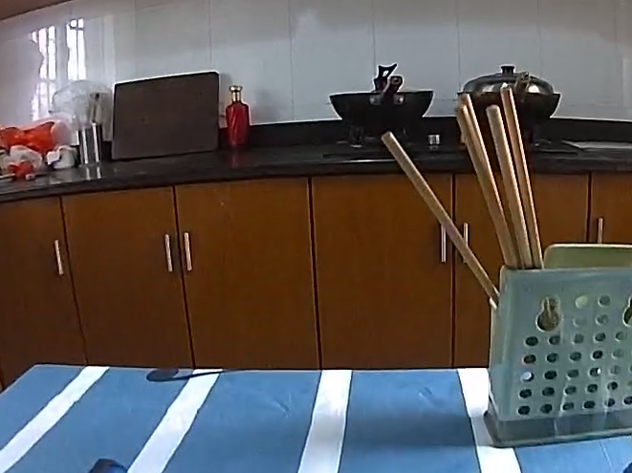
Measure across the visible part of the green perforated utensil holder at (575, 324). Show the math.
Real size ≈ 15.2 cm
Edge pixels: (573, 438), (584, 246)
Apparent size = √((584 − 573)² + (438 − 246)²) = 192 px
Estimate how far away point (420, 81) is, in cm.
195.2
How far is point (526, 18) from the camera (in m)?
1.87
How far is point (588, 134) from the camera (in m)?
1.99
